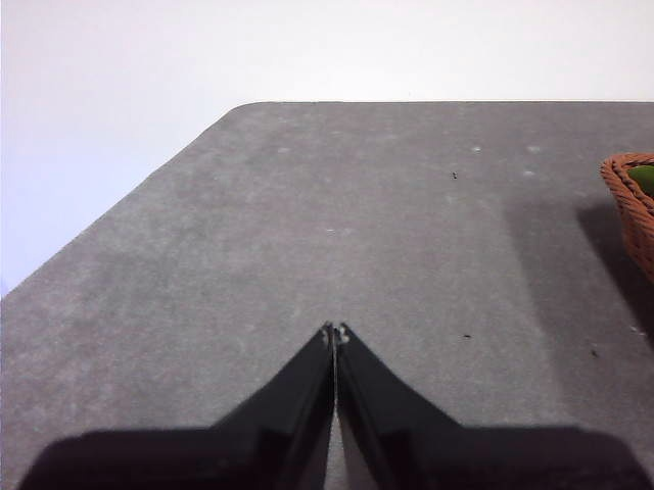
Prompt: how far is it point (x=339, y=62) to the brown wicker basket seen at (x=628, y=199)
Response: 0.511 m

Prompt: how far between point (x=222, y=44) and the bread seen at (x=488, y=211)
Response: Not in view

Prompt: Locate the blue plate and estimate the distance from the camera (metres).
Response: Not visible

